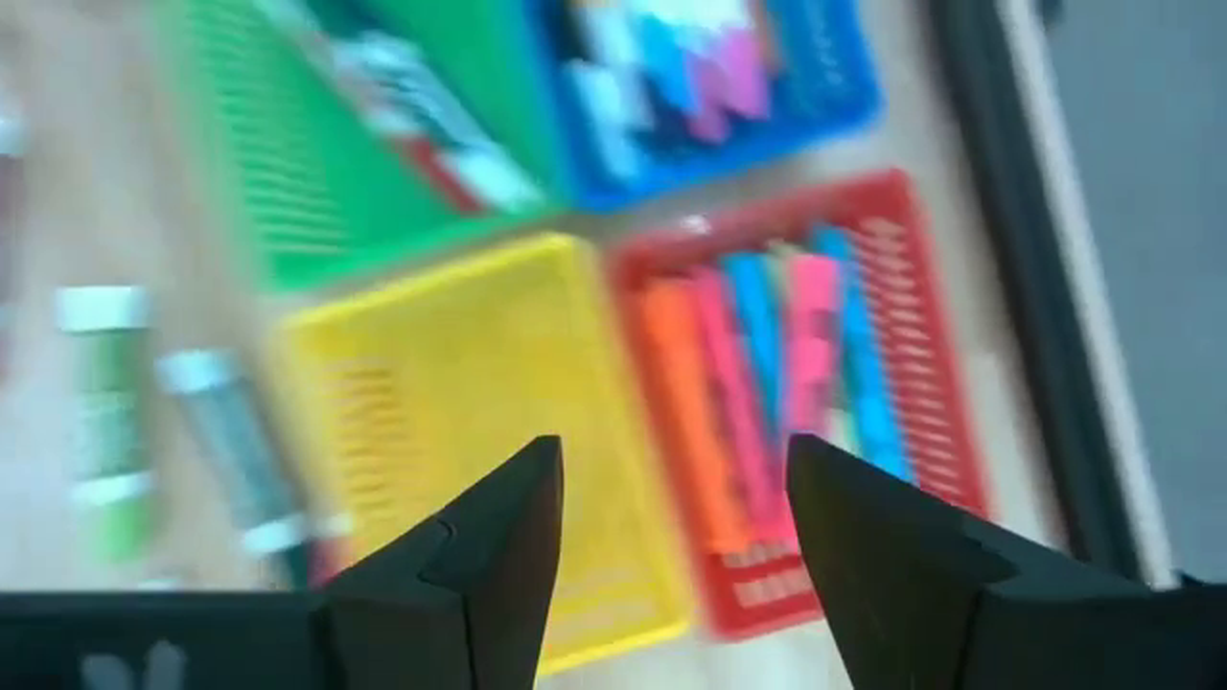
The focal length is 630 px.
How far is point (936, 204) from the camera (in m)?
0.271
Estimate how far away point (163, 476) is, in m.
0.274
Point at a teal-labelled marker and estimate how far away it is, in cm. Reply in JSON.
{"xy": [104, 313], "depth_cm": 25.6}
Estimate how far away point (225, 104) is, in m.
0.225
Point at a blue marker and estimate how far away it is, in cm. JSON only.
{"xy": [748, 269], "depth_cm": 25.2}
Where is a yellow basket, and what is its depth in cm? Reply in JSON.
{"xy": [466, 361], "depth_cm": 27.1}
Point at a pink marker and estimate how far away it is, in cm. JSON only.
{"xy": [717, 322], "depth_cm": 25.6}
